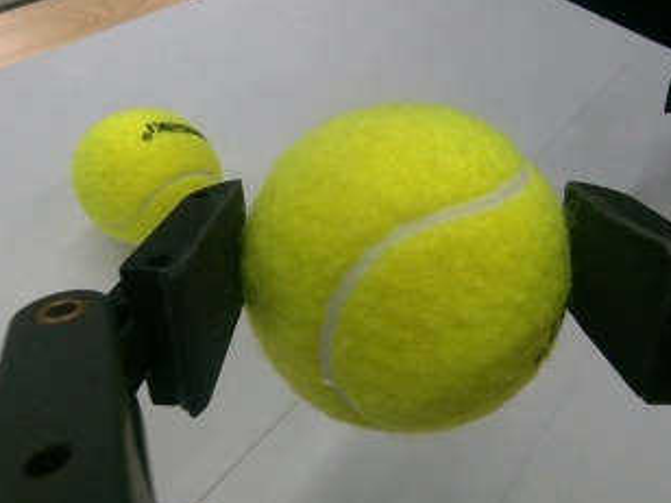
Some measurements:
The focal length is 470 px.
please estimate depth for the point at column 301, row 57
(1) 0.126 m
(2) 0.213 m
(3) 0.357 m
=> 3
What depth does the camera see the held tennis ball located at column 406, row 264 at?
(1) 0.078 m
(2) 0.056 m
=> 1
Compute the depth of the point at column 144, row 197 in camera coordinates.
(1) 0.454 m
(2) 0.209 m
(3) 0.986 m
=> 2
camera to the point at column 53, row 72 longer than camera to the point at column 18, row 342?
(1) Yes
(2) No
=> 1
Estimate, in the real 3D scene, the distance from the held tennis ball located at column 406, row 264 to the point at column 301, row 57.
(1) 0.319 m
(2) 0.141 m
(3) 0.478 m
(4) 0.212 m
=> 1
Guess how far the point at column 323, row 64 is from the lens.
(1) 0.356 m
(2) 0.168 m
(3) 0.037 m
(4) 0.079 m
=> 1
